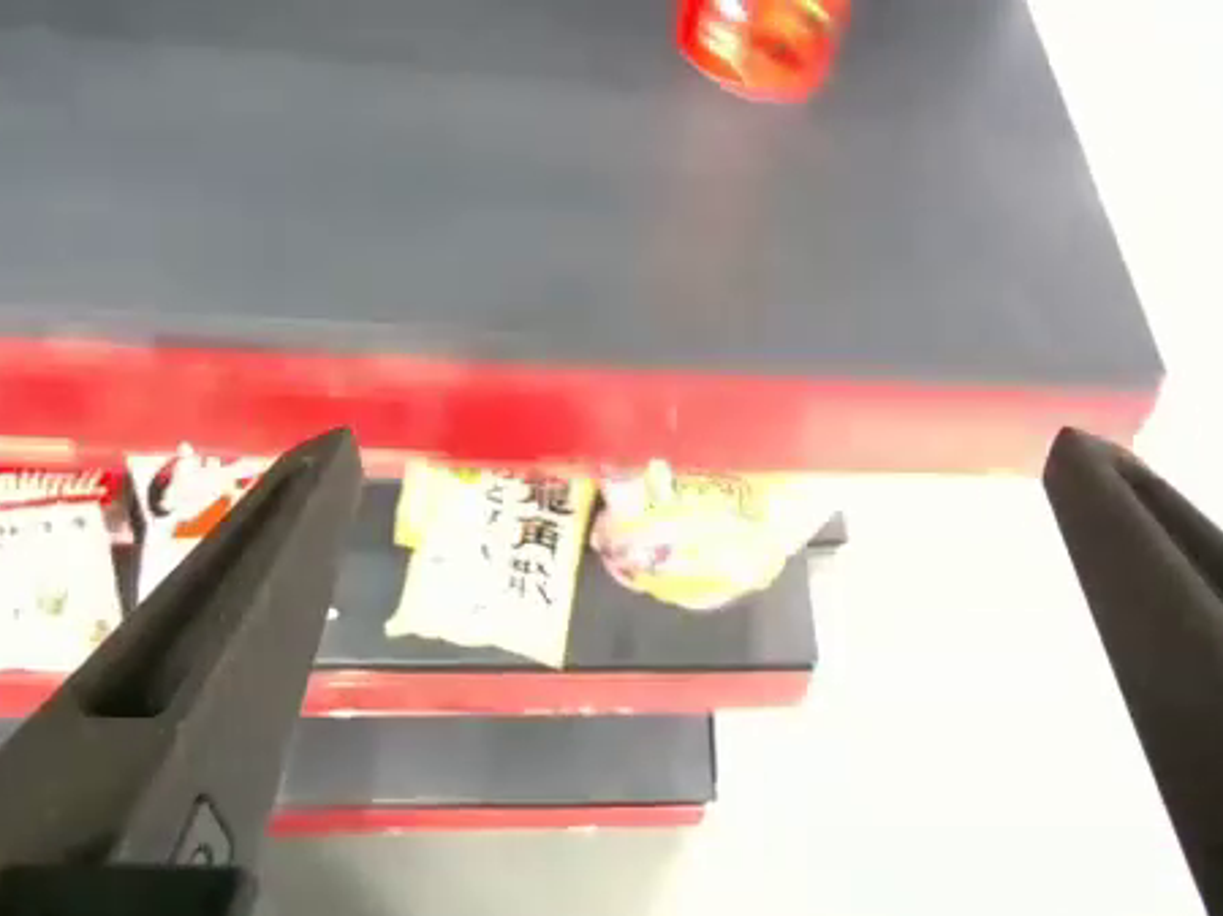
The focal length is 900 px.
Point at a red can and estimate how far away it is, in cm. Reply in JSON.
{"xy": [762, 42], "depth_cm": 35.8}
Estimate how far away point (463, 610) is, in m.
0.67
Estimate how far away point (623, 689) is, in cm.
70.5
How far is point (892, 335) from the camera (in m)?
0.33
